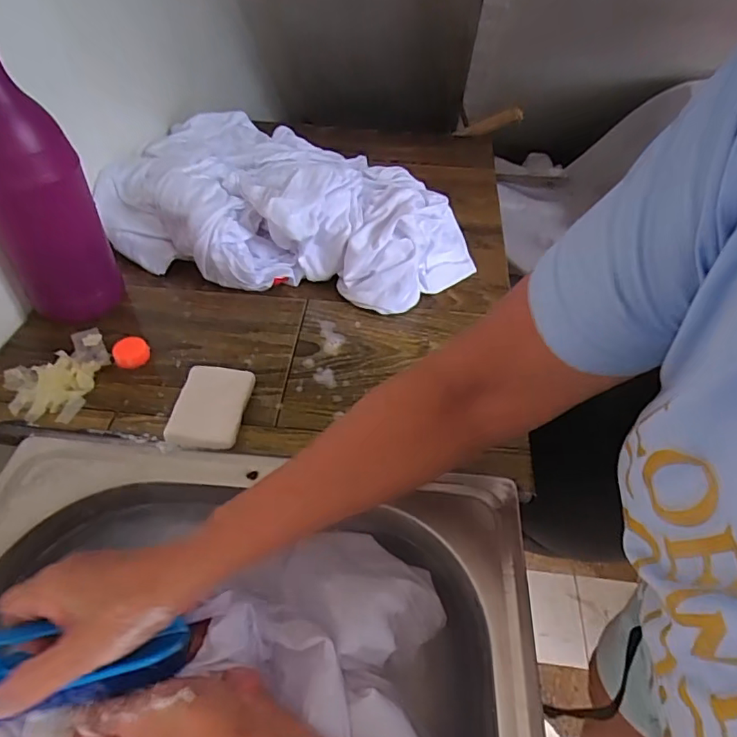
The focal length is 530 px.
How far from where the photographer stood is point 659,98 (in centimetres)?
107.7

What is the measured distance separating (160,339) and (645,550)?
1.477 feet

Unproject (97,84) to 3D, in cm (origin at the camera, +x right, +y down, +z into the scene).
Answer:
(-73.6, -76.9, 143.7)

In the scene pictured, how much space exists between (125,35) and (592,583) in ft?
5.498

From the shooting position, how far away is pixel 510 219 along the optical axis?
113.4 centimetres

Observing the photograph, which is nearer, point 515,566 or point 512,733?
point 512,733

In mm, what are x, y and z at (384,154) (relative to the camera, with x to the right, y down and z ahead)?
(24, -335, 831)

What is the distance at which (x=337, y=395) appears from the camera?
1.584 ft

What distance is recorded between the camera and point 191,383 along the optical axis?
45.9cm

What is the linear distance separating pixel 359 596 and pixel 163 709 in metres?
0.140

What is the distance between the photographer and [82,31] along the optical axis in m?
1.304

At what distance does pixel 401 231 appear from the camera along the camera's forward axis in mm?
554

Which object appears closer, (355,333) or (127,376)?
(127,376)

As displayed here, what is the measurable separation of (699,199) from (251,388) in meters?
0.364

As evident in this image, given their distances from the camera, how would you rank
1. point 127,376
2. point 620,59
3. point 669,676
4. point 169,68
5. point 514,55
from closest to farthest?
point 669,676 → point 127,376 → point 514,55 → point 620,59 → point 169,68

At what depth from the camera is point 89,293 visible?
496 mm

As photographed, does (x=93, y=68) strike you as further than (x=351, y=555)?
Yes

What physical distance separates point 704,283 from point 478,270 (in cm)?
42.9

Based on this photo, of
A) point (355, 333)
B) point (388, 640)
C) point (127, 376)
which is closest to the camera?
point (388, 640)

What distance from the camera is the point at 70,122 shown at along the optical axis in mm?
1569

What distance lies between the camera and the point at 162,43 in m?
1.259

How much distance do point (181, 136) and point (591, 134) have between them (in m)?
0.998

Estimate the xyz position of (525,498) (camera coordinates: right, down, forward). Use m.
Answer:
(0.126, 0.104, 0.426)
